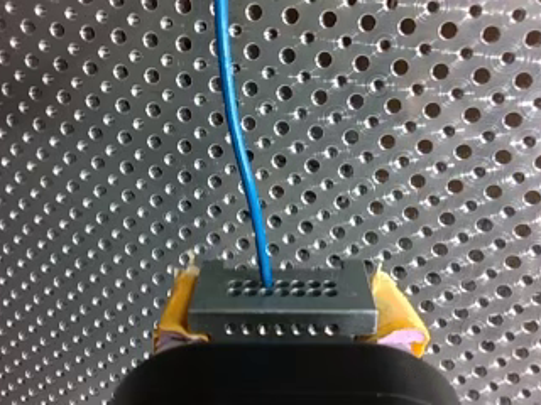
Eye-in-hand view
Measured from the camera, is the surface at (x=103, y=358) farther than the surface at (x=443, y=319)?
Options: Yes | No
Yes
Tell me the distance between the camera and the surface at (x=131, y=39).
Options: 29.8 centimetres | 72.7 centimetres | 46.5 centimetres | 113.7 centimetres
29.8 centimetres
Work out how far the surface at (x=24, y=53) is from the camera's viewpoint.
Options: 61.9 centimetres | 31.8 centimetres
31.8 centimetres
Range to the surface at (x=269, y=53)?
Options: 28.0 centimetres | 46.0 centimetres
28.0 centimetres
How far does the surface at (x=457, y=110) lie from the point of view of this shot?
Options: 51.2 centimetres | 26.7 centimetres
26.7 centimetres
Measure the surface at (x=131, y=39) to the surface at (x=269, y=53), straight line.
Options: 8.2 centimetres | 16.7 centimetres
8.2 centimetres
